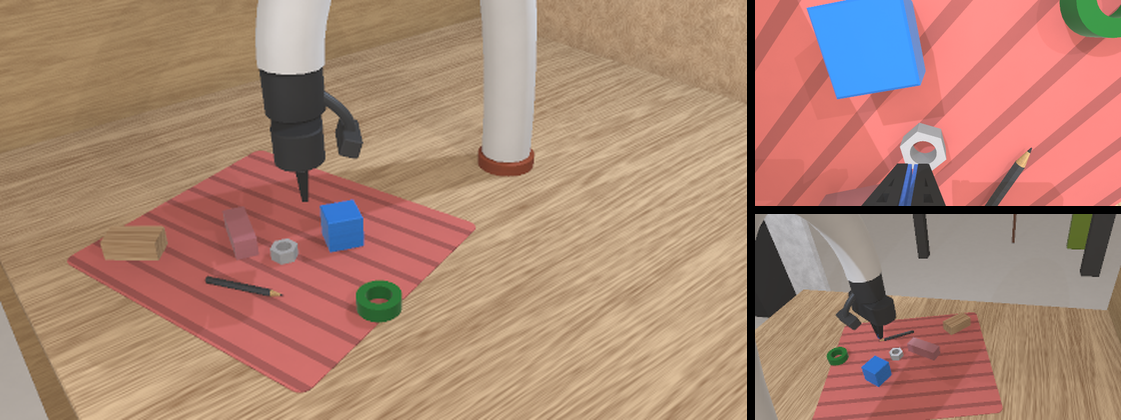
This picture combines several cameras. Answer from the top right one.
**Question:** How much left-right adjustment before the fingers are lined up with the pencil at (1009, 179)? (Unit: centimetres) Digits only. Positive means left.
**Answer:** -6.9

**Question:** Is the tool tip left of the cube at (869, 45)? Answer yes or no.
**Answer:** No.

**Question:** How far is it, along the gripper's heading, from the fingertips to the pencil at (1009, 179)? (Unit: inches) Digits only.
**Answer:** 3.1

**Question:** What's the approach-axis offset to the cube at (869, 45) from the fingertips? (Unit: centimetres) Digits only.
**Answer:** 4.0

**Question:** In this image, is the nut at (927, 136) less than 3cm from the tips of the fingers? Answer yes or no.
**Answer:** No.

